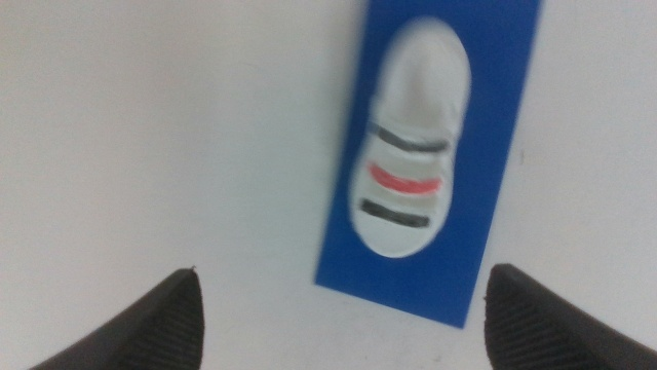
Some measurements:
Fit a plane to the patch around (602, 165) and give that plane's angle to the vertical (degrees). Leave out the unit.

90

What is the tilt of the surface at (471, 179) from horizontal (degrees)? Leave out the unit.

4

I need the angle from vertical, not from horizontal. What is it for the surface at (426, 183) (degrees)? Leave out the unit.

78

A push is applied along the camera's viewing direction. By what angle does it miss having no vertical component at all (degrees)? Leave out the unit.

78

